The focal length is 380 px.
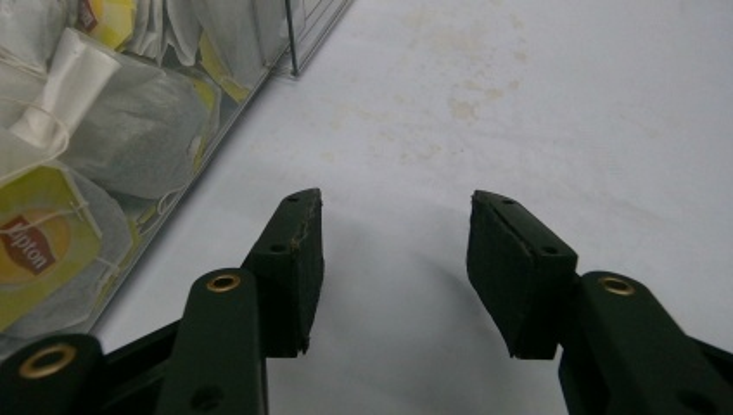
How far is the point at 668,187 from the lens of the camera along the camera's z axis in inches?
5.48

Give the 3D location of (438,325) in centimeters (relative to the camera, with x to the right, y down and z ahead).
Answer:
(2.1, 3.4, 10.9)

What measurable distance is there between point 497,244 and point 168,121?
0.310 ft

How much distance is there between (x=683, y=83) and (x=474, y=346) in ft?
0.540

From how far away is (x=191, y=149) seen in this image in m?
0.117

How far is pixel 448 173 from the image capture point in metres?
0.134

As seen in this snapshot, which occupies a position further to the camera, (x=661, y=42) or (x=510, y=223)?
(x=661, y=42)

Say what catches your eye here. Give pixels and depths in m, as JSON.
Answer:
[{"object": "yellow Lipton tag", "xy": [28, 242], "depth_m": 0.075}]

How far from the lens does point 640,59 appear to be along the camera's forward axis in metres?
0.181

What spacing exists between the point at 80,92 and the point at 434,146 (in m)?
0.109

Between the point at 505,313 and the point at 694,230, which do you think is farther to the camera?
the point at 694,230

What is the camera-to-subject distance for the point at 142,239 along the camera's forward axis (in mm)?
108

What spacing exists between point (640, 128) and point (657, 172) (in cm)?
2.3

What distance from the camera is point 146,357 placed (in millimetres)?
61

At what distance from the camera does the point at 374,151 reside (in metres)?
0.142

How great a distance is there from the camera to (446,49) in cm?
17.7

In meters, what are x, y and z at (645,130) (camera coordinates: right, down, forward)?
(0.116, -0.032, 0.154)
